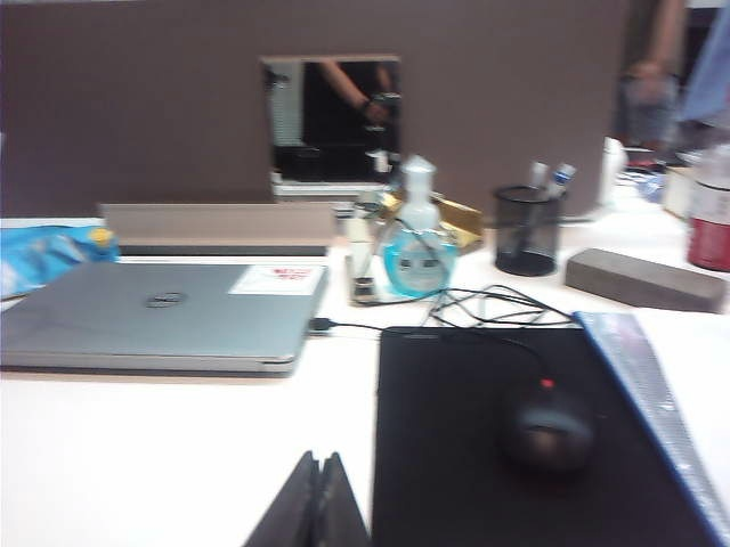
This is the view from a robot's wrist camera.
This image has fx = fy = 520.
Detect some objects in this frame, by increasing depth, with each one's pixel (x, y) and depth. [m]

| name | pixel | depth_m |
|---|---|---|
| black mouse pad | [443, 478] | 0.335 |
| black computer mouse | [543, 426] | 0.339 |
| clear plastic ruler | [619, 337] | 0.468 |
| silver laptop | [203, 319] | 0.511 |
| gray eraser block | [634, 282] | 0.562 |
| blue hand sanitizer bottle | [419, 258] | 0.580 |
| pen | [565, 172] | 0.623 |
| black mesh pen holder | [527, 220] | 0.642 |
| blue plastic package | [32, 258] | 0.659 |
| pen | [538, 170] | 0.684 |
| square mirror | [334, 121] | 0.773 |
| blue plastic package | [650, 188] | 1.026 |

